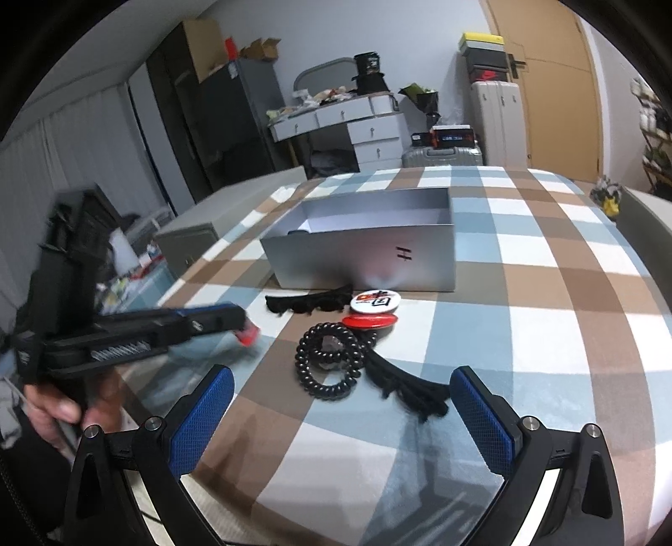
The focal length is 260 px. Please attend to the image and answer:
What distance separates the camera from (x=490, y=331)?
0.17m

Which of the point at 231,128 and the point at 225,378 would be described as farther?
the point at 231,128

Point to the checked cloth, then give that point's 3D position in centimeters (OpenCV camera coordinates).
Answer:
(546, 294), at (17.6, 0.2, 17.5)

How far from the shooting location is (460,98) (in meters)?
1.40

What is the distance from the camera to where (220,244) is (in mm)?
455

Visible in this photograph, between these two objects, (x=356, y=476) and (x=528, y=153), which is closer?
(x=356, y=476)

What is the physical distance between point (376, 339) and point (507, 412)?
0.377 feet

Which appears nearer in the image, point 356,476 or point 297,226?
point 356,476

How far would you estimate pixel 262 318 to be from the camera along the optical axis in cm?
24.9

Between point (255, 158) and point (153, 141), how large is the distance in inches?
64.03

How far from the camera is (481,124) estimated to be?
3.818 ft

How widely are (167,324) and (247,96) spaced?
212.8cm

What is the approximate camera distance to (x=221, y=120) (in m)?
1.67

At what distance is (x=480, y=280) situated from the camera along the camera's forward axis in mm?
213

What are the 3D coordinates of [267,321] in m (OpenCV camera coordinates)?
(-0.074, 0.029, 0.244)

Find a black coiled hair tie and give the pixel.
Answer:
(329, 361)

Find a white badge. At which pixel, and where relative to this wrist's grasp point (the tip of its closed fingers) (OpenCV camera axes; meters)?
(374,301), offset (0.024, -0.028, 0.083)

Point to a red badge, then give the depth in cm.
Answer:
(369,321), 18.4 cm

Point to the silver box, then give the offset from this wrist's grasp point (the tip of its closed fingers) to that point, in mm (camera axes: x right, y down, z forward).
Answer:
(365, 256), offset (18, -66, 90)

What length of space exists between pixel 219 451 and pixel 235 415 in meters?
0.03

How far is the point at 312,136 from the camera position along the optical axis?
6.581ft

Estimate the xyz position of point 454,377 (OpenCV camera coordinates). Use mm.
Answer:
(49, 38, 103)
